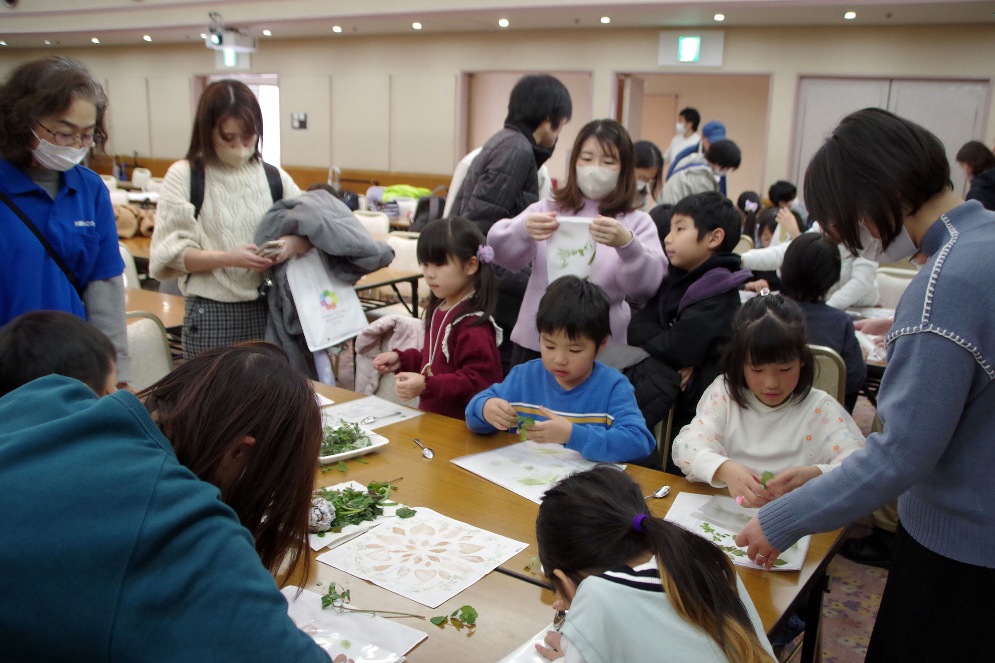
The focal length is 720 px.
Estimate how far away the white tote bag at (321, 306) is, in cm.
269.1
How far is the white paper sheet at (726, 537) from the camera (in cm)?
151.1
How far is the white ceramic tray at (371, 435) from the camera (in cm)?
182.1
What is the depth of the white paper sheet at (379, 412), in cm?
216.0
